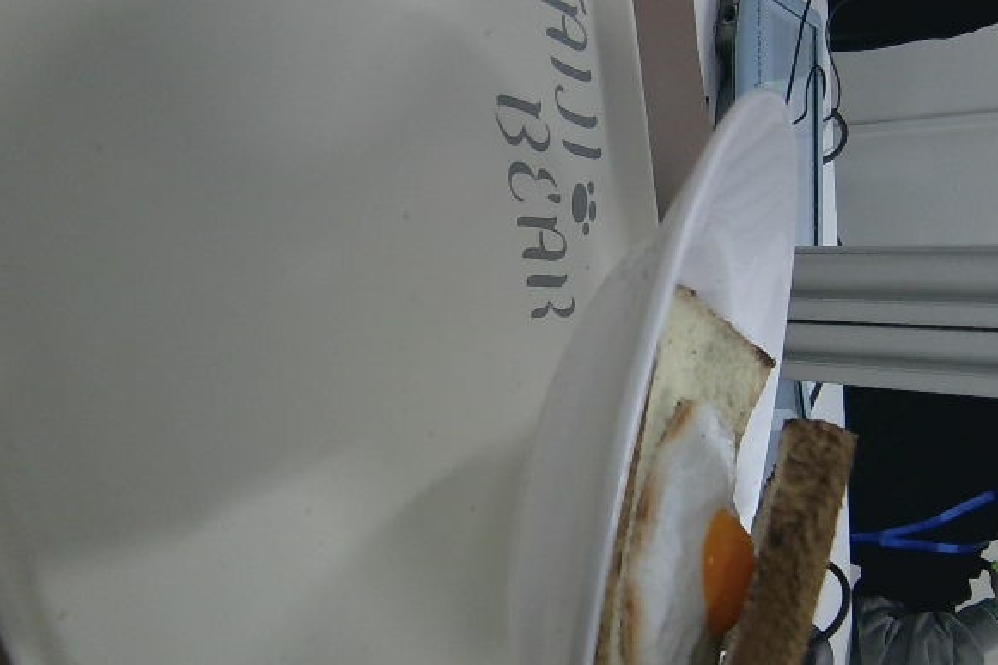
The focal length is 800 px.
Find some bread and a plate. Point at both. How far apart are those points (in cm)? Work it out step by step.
Bread: pixel (794, 602), depth ~ 13.9 cm
Plate: pixel (631, 430), depth ~ 14.9 cm
Offset across the image ~ 3.9 cm
Depth offset = 14.9 - 13.9 = 1.0 cm
Total distance = sqrt(offset across the image**2 + depth offset**2) = sqrt(3.9**2 + 1.0**2) = 4.0 cm
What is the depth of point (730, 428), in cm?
17.4
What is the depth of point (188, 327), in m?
0.17
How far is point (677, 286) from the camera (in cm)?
18.0
